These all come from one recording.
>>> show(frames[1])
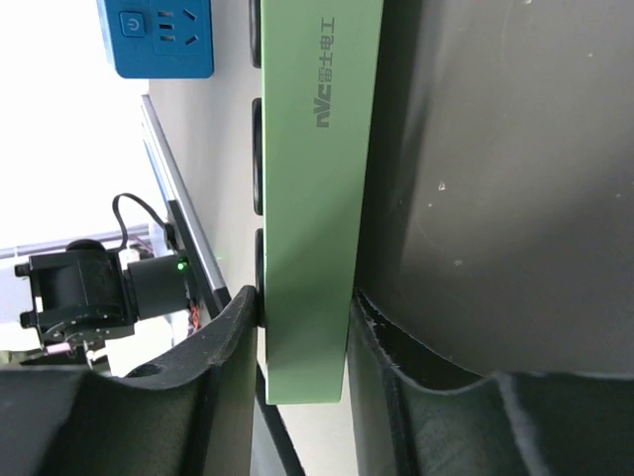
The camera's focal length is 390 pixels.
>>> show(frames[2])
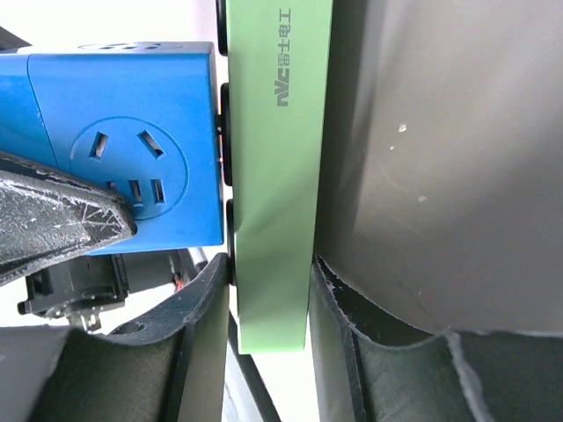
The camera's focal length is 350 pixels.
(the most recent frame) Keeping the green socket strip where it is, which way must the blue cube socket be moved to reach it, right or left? right
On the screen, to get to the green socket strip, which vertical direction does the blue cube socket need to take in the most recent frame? up
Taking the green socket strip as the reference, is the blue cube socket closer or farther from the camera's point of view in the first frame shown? farther
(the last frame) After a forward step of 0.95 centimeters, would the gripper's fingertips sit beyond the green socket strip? No
